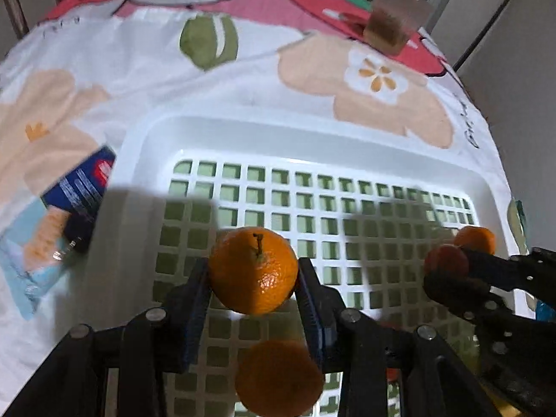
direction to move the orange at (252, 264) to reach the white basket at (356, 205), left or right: right
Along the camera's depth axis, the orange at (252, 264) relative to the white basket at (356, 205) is closer.
